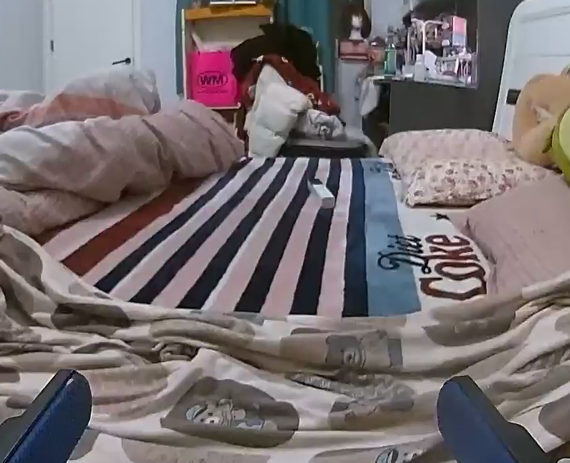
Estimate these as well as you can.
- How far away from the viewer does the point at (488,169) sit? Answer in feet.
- The camera is 2.8 feet from the point at (488,169).
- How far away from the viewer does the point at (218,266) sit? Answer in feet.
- The camera is 2.0 feet from the point at (218,266).
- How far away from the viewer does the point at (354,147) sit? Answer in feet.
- The camera is 6.3 feet from the point at (354,147).
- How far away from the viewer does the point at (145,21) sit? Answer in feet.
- The camera is 9.2 feet from the point at (145,21).
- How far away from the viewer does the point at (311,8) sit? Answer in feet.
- The camera is 8.5 feet from the point at (311,8).
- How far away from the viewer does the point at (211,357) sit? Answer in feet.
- The camera is 1.2 feet from the point at (211,357).
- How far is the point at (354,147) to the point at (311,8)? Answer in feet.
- The distance is about 4.4 feet.
